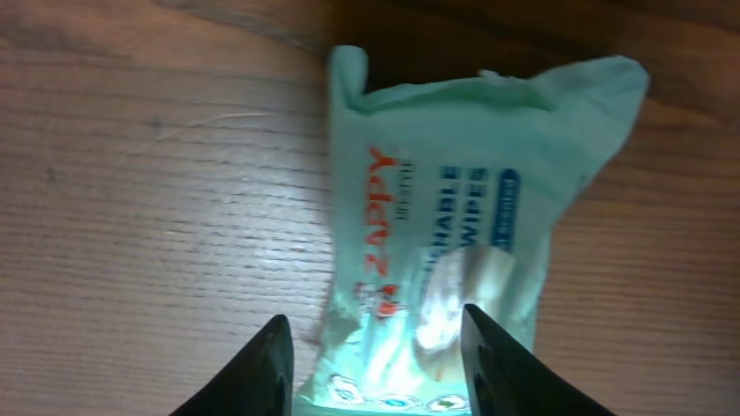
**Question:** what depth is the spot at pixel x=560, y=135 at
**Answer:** 9.0 centimetres

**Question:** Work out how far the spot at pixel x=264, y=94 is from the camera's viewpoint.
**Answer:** 10.4 centimetres

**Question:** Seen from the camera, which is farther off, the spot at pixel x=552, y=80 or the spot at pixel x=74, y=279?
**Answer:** the spot at pixel x=74, y=279

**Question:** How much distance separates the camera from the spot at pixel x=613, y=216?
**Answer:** 12.1 centimetres

